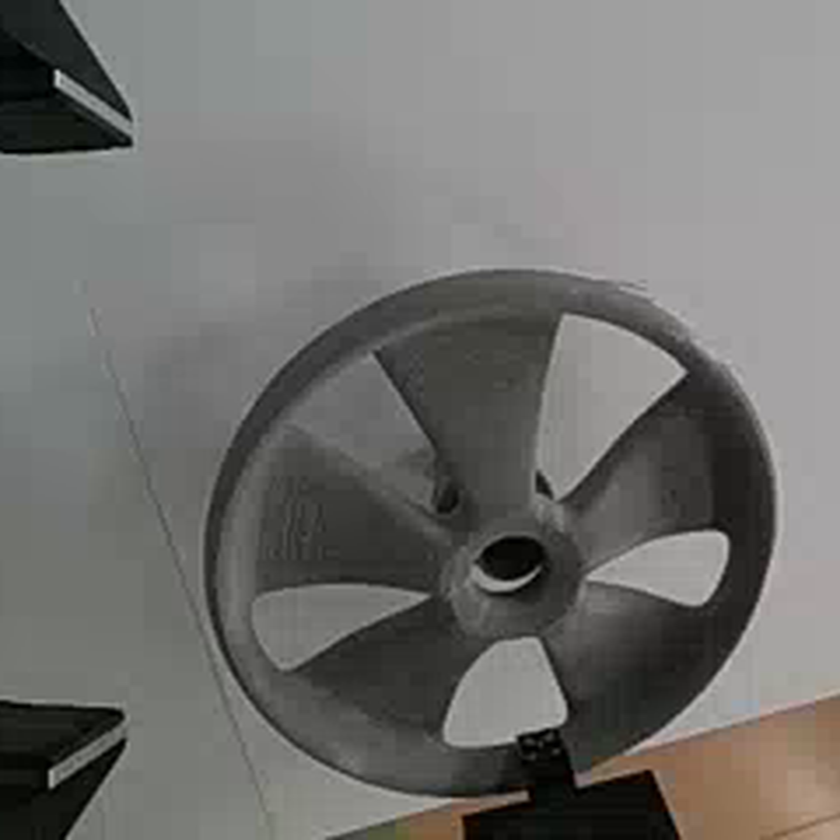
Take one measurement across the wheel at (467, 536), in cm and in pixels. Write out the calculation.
Actual size ≈ 27.6 cm
Opposite edges: (207, 602), (767, 462)
Size in pixels = sqrt((767 - 207)^2 + (602 - 462)^2) = 577 px
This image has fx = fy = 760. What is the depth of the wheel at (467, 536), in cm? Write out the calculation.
Distance = focal length * actual size / size in pixels = 760 * 27.6 / 577 = 36.4 cm
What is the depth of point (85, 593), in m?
0.476
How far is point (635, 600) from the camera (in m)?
0.432
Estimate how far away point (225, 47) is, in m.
0.384
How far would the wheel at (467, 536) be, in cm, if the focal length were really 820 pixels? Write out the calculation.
Distance = focal length * actual size / size in pixels = 820 * 27.6 / 577 = 39.2 cm
